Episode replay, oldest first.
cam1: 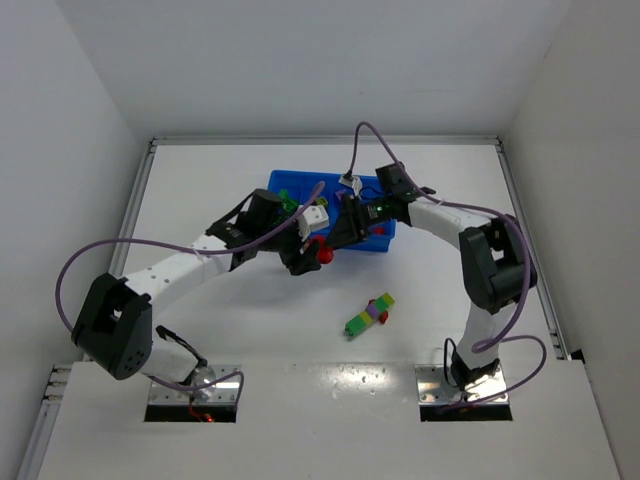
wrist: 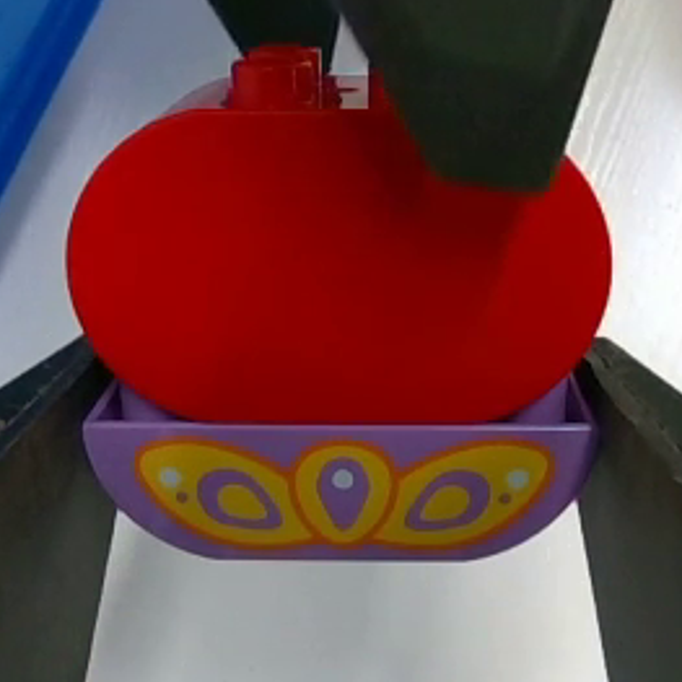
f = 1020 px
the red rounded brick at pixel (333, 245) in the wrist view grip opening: 3.8 cm.
